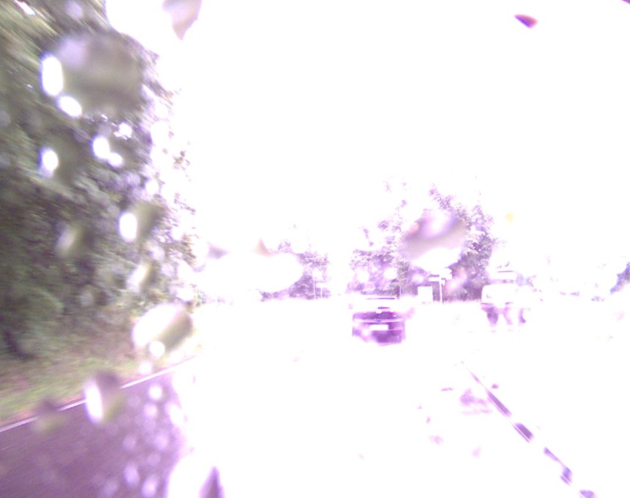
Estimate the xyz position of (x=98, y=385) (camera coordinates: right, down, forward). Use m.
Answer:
(-3.78, 2.44, 10.47)

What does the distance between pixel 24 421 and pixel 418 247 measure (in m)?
34.0

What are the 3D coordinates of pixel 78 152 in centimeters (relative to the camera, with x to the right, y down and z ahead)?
(-375, -149, 986)

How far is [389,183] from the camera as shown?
52.1 m

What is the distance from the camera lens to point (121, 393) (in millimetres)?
10269

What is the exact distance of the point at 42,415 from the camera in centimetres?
835

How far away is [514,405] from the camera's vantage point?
713cm

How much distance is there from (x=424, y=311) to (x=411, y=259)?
16.6 feet

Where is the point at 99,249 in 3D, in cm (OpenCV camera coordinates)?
(-392, 6, 1115)

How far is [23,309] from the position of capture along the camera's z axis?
13043mm

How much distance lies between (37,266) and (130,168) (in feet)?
16.8

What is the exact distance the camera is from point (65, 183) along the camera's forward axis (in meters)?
9.82

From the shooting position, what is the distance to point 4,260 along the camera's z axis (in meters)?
12.3

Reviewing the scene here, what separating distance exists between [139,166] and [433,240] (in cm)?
3255

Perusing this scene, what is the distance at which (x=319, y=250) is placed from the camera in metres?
67.9

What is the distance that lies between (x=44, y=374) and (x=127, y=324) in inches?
246

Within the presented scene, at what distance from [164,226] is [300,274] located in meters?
51.1

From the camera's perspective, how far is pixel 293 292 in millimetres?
66573
